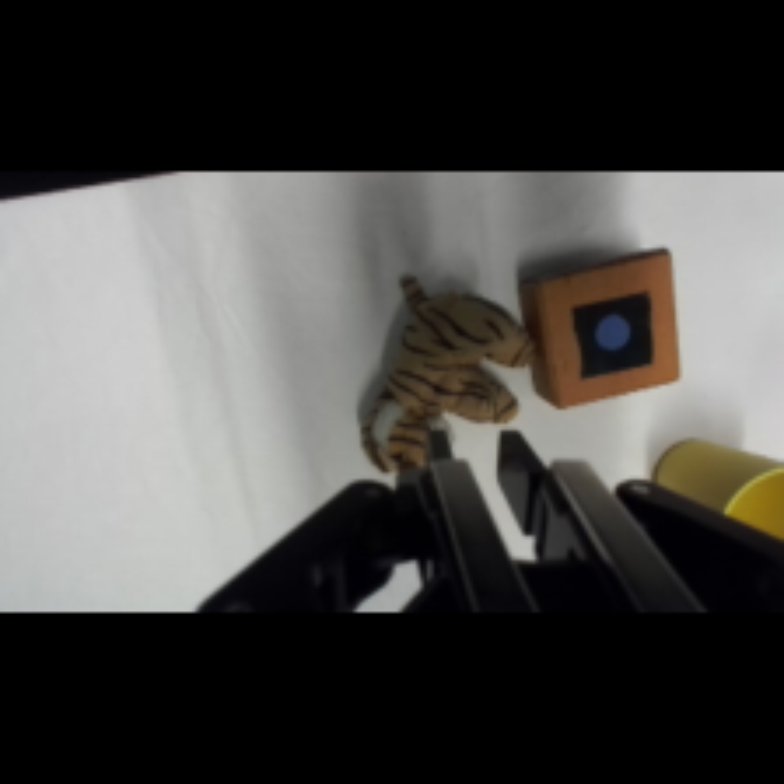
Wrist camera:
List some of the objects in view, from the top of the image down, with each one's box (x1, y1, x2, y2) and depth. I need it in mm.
orange wooden block: [522, 252, 679, 410]; 280 mm
striped tiger plush toy: [364, 276, 536, 472]; 267 mm
yellow cup: [654, 441, 784, 539]; 265 mm

